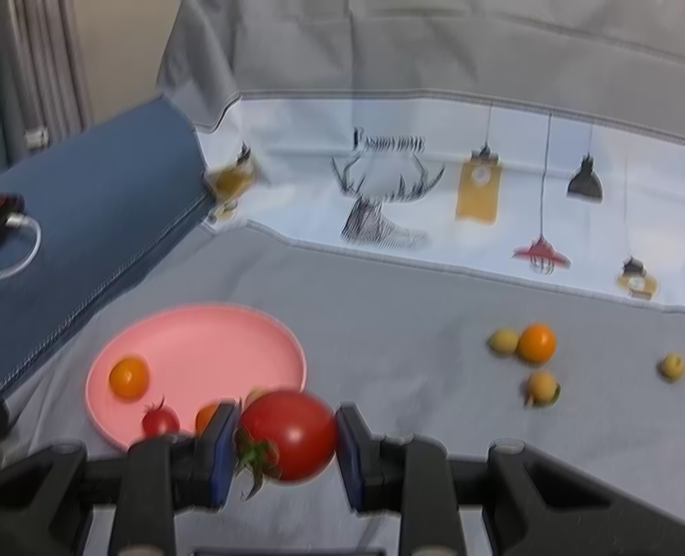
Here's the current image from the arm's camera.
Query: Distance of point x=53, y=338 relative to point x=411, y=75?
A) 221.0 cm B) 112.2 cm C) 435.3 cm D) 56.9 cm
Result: D)
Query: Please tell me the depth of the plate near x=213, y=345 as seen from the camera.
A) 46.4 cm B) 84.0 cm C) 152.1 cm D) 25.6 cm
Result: A)
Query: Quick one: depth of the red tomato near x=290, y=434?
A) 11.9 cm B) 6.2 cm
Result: A)
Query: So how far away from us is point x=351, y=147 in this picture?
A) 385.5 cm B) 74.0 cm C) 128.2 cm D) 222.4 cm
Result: B)
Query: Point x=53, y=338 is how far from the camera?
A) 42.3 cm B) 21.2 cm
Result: A)
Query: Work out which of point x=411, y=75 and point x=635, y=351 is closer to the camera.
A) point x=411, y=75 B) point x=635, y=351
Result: B)
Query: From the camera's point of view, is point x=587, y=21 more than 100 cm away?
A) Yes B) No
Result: B)
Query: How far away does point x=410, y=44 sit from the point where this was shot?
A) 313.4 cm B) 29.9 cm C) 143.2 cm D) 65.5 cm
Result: D)
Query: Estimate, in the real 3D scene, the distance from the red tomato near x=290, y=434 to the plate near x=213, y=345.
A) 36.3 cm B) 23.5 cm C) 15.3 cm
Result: A)
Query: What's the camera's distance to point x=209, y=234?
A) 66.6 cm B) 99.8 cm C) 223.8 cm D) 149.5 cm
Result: A)
